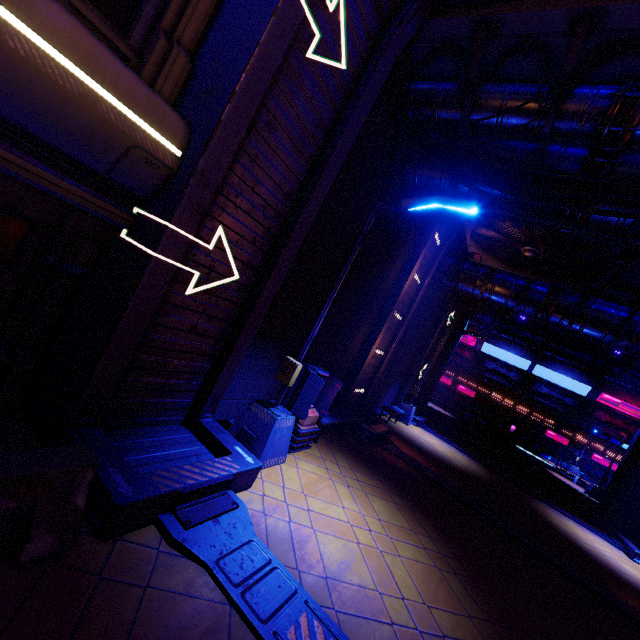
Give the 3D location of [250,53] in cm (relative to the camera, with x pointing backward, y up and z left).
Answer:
(-404, 337, 88)

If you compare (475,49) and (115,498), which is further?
(475,49)

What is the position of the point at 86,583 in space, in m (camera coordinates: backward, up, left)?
(-2.94, -2.42, 2.15)

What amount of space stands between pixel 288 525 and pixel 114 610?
265 cm

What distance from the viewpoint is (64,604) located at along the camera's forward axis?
8.91ft

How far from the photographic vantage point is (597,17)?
15.7 ft

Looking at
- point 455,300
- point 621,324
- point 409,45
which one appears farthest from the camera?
point 455,300

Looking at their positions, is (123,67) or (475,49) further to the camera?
(475,49)

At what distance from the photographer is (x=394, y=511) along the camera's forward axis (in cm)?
723

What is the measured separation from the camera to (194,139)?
4.19m

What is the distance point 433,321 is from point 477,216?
31.7 feet

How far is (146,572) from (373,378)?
11.0 meters

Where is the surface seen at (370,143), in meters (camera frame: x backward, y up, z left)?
(-7.27, 4.01, -1.15)

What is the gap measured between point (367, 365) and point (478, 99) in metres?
8.35

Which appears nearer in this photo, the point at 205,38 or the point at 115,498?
the point at 115,498

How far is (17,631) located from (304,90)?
22.6ft

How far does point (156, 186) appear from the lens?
13.9 feet

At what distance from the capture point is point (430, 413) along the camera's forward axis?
2747 cm

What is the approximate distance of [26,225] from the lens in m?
4.25

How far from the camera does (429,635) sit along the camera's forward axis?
14.2ft

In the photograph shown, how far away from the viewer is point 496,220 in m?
9.85

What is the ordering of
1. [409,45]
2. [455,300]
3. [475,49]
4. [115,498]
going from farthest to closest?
1. [455,300]
2. [409,45]
3. [475,49]
4. [115,498]

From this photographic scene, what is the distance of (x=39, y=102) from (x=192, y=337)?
3.32m
